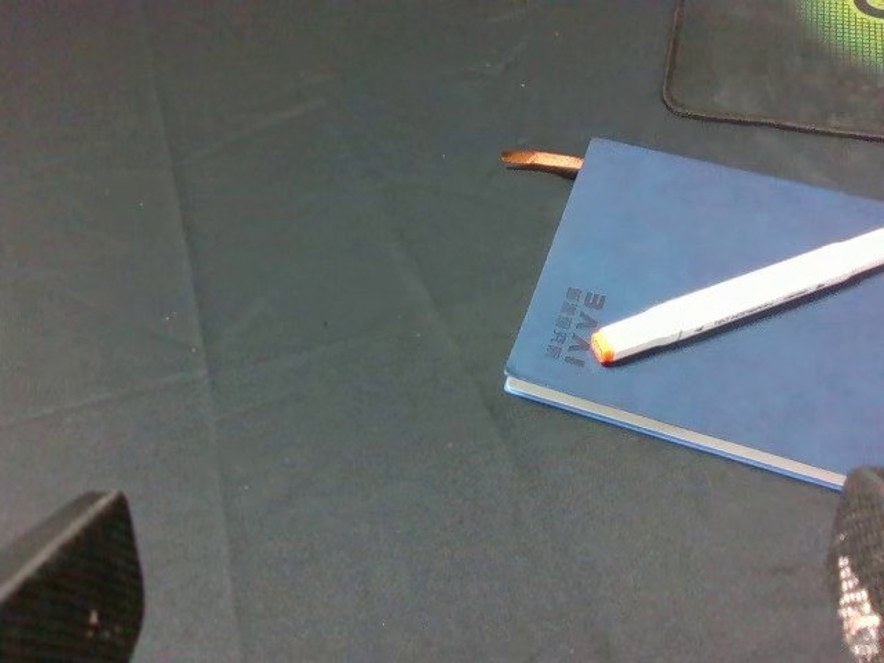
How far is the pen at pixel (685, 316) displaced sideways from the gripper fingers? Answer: right by 0.105 meters
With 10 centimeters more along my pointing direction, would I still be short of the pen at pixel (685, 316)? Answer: yes
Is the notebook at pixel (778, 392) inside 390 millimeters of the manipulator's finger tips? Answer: yes
